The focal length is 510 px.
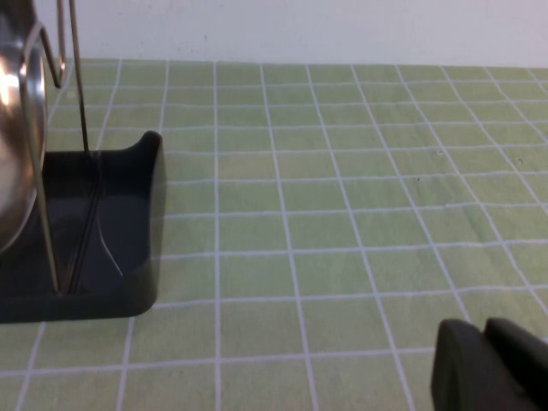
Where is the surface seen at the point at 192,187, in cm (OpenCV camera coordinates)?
(-6.2, -2.5, 40.8)

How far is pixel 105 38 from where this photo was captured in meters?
0.557

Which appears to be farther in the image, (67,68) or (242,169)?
(67,68)

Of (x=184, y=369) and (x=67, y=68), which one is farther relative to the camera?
(x=67, y=68)

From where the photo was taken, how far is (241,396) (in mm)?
271

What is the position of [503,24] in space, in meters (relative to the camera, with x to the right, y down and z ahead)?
(0.258, -0.215, 0.571)

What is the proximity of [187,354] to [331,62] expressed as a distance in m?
0.412

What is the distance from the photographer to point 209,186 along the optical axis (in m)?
0.410

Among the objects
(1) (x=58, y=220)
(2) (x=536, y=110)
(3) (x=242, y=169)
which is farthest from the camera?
(2) (x=536, y=110)

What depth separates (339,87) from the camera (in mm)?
552

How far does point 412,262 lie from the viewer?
1.163 ft

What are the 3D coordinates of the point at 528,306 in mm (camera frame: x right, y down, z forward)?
(164, 55, 328)

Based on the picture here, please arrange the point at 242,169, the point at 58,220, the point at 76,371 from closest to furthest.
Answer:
1. the point at 76,371
2. the point at 58,220
3. the point at 242,169

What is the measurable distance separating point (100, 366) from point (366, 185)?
0.807 ft

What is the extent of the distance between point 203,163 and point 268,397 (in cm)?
22.2

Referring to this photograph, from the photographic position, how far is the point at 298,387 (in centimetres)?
27.6

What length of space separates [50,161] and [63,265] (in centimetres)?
10.2

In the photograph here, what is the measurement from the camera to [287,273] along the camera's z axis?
0.340 m

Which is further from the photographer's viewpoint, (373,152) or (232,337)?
(373,152)

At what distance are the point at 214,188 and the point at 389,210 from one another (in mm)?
138

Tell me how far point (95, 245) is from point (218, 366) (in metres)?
0.131

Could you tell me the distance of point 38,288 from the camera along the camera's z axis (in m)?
0.324

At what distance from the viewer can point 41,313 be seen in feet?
0.976
